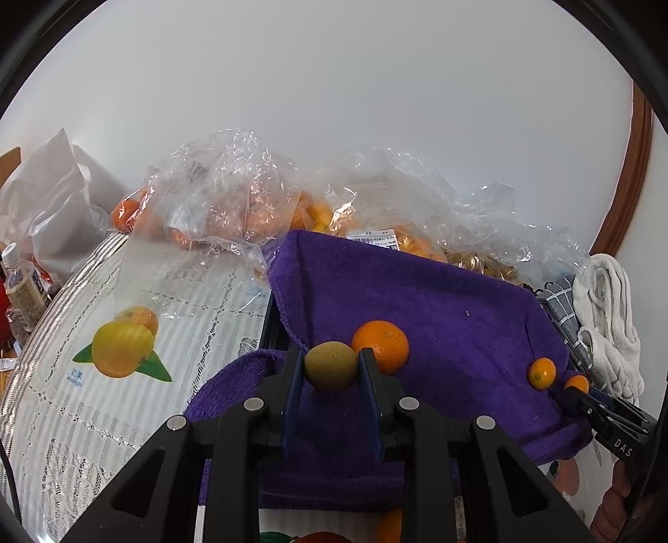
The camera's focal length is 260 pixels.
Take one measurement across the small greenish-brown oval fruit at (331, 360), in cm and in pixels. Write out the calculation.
Actual size ≈ 2.3 cm
Opposite edges: (331, 341), (331, 391)
Apparent size = 391 - 341 = 50 px
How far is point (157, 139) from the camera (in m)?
0.27
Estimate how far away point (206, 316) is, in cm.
18.1
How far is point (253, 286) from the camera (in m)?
0.22
